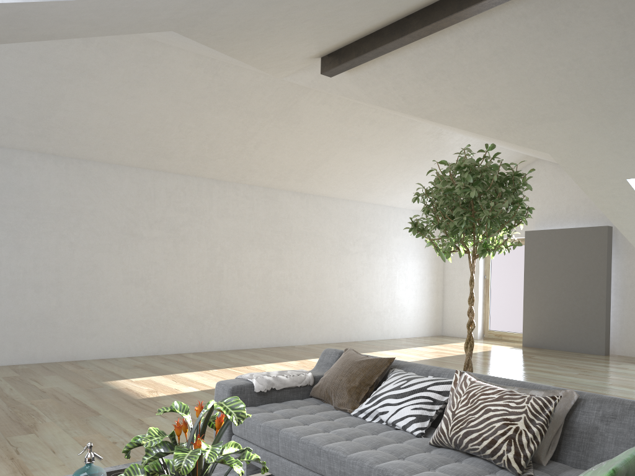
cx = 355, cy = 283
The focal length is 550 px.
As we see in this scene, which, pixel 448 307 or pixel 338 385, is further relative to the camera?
pixel 448 307

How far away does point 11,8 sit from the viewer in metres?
2.54

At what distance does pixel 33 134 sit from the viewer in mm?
6860

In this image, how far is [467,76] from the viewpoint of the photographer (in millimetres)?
5767

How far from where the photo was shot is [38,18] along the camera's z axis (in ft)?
9.02

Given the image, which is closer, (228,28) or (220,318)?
(228,28)

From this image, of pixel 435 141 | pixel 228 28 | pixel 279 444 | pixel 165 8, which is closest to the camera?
pixel 279 444

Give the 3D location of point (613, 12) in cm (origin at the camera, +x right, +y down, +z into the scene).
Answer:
(210, -221, 448)

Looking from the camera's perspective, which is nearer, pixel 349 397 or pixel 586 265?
pixel 349 397

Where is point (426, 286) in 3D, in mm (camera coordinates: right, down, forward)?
(1570, 67, 12219)

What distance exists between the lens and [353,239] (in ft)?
35.5

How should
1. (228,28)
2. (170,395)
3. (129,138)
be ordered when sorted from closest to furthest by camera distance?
1. (228,28)
2. (170,395)
3. (129,138)

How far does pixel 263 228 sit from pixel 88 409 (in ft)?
16.9

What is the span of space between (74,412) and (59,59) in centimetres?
372

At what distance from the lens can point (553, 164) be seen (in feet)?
34.8

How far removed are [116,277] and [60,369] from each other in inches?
62.9

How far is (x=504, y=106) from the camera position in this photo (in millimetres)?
6061

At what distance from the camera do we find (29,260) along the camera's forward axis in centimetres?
717

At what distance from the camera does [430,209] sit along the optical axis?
344 centimetres

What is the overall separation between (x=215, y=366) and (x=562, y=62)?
5403 millimetres

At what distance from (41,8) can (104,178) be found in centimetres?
552

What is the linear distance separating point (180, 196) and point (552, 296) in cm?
679

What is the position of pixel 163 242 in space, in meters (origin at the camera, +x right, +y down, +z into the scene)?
(-2.91, -0.63, 8.32)
